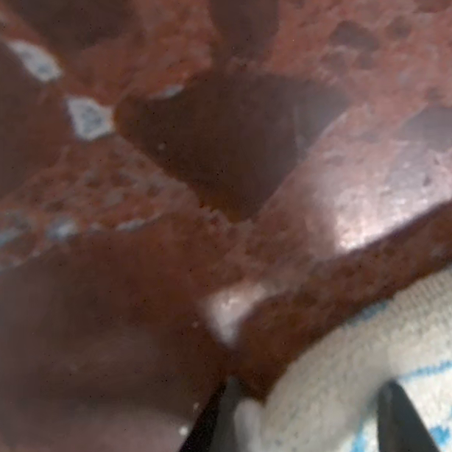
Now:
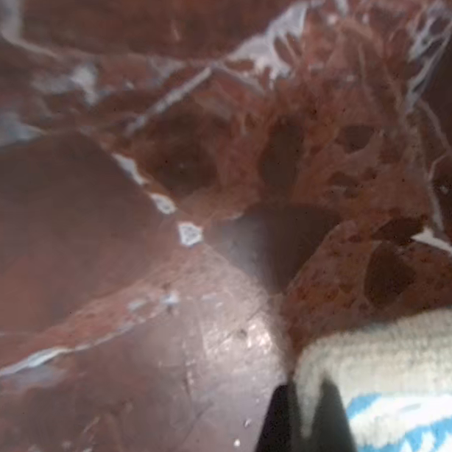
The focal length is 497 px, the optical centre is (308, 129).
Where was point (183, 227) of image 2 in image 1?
[78, 107]
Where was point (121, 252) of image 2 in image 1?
out of view
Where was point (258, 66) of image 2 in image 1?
out of view
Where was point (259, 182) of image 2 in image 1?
[212, 32]
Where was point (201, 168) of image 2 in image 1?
out of view
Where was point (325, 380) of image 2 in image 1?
moved
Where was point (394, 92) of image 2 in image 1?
out of view
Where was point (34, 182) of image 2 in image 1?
out of view
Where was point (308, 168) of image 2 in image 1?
[297, 10]
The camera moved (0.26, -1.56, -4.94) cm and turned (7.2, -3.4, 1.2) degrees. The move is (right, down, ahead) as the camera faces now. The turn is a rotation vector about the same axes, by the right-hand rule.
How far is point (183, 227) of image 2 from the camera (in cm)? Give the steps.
Same point in image 1: (78, 107)
Lens distortion: small, but non-square pixels can throw off triangulation
Depth ≈ 11.9 cm
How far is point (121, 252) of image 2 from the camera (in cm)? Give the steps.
Same point in image 1: out of view, so can't triangulate
Depth ≈ 11.8 cm
